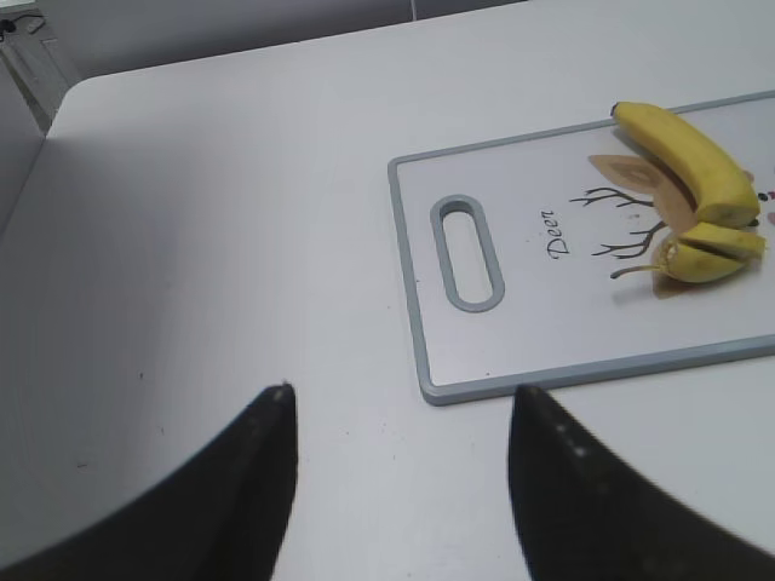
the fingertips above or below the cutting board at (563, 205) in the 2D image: below
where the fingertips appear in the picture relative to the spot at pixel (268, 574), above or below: above
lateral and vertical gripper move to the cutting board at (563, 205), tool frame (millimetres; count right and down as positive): (125, 41)
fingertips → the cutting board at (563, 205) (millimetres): 353
